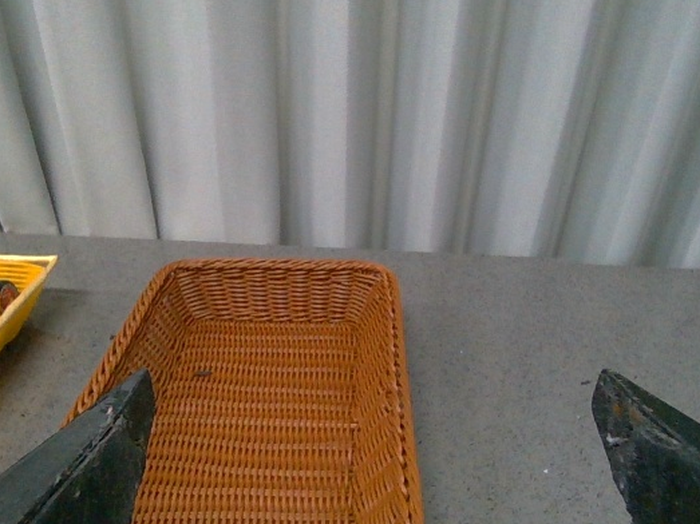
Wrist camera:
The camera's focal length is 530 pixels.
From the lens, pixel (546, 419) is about 0.47 metres away.
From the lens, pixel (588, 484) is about 0.41 metres away.
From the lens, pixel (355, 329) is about 0.54 metres away.
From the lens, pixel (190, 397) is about 0.45 metres away.
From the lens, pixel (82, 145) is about 0.64 metres away.
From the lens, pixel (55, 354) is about 0.52 metres away.
